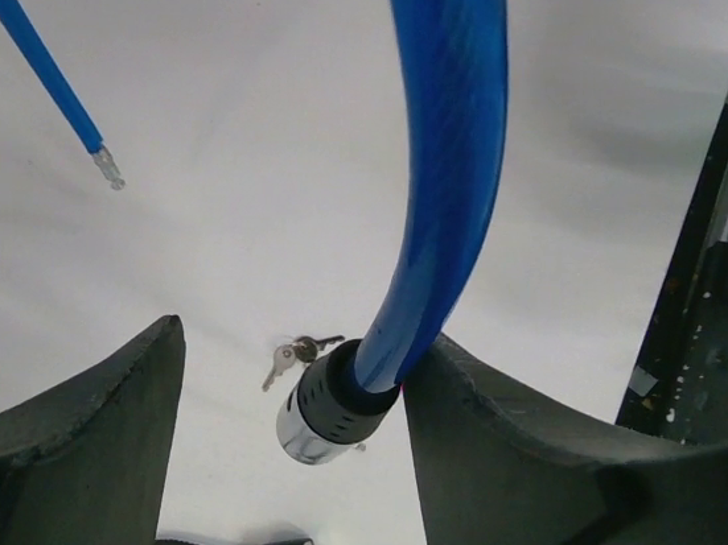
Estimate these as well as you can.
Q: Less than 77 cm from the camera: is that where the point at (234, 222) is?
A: yes
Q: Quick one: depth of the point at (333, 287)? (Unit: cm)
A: 36.6 cm
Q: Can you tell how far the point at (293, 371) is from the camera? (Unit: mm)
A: 360 mm
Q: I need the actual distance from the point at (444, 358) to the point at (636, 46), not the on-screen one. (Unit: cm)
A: 32.6 cm
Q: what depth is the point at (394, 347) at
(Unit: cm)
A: 9.6 cm
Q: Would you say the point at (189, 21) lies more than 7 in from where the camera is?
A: yes
